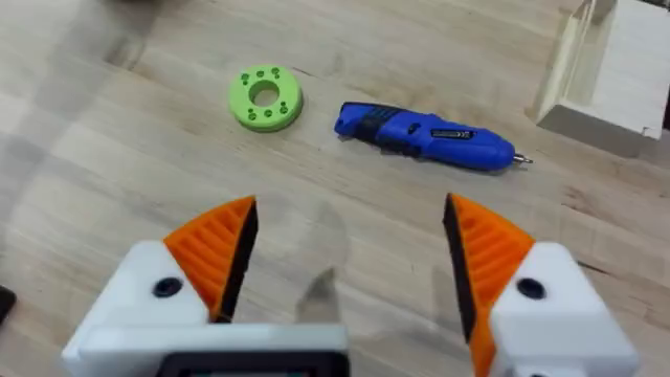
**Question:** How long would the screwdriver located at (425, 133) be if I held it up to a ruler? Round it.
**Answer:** about 22 cm

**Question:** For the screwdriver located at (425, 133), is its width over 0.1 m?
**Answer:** no

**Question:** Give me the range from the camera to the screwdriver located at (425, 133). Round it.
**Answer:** about 43 cm

